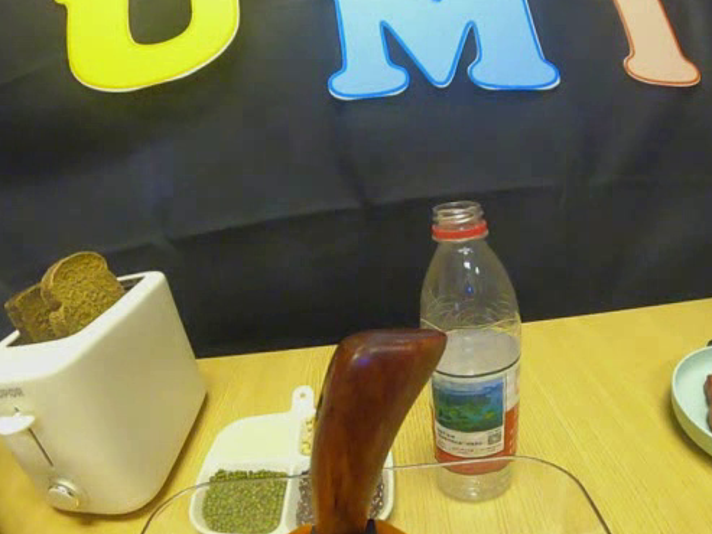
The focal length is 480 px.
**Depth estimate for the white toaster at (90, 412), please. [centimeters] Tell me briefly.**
It's roughly 28.2 cm from the lens.

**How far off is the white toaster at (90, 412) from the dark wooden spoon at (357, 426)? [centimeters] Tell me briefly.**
Estimated: 27.8 cm.

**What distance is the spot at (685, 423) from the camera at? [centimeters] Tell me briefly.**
Roughly 28.9 cm.

